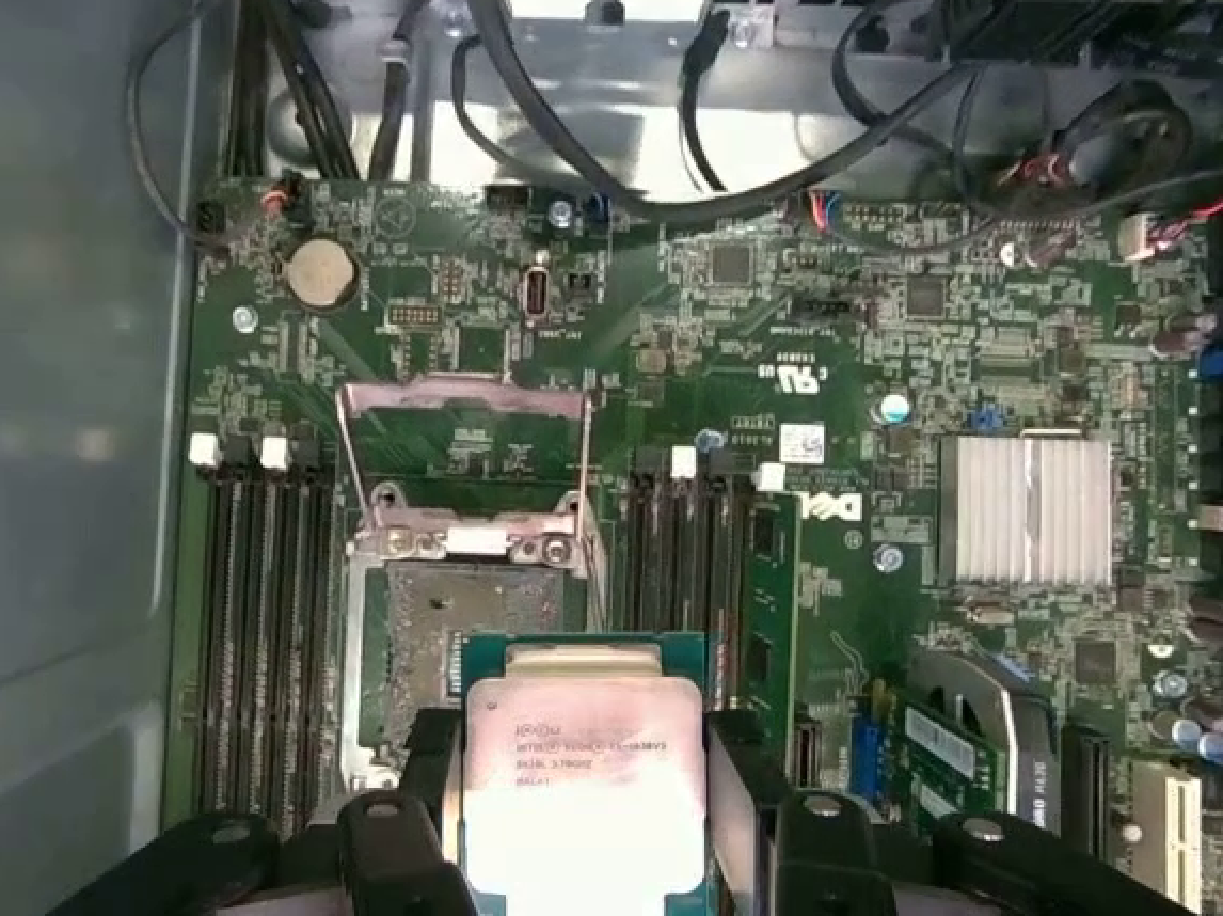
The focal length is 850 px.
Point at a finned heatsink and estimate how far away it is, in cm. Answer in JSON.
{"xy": [1025, 507], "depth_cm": 23.9}
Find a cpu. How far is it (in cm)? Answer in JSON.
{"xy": [577, 801], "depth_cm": 15.3}
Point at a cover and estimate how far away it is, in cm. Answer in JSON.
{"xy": [468, 396], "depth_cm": 25.3}
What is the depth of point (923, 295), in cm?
25.1
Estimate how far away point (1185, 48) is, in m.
0.18
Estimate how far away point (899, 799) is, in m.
0.22
